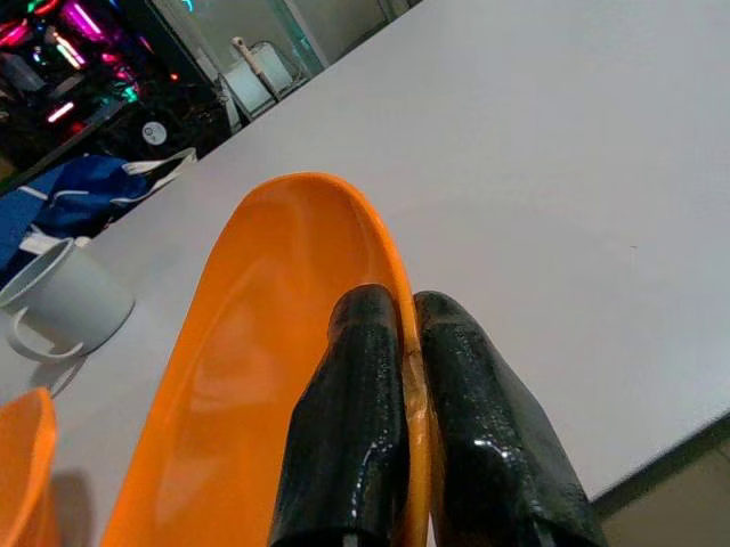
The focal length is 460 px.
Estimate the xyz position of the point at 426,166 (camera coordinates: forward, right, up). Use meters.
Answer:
(0.333, 0.043, 0.072)

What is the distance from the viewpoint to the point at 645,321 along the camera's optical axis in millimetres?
166

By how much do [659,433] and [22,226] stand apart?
950mm

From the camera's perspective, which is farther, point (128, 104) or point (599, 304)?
point (128, 104)

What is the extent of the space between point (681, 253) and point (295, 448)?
0.178 m

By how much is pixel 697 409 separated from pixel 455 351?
0.114 metres

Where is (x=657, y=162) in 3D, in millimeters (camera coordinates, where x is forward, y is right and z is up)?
(219, 139, 50)

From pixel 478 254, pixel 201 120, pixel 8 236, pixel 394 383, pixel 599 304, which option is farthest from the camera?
pixel 201 120

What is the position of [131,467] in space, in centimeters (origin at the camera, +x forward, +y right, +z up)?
(20.7, -10.5, -9.0)

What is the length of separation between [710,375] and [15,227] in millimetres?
965

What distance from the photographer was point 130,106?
0.966m

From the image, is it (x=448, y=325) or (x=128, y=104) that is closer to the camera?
(x=448, y=325)

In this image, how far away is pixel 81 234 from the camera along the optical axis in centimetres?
83.9

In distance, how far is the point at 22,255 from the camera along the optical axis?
2.606 feet

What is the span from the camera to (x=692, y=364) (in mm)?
147

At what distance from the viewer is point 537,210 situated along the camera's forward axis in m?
0.238

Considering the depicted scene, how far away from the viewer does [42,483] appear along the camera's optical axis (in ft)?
0.665

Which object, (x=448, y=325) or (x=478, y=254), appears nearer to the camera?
(x=448, y=325)

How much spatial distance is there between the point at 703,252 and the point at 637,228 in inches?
1.11

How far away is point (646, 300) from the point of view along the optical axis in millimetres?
171

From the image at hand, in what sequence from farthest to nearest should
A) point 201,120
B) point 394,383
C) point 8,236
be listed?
1. point 201,120
2. point 8,236
3. point 394,383

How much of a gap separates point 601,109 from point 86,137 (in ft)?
3.343

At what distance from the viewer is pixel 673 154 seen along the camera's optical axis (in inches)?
8.55
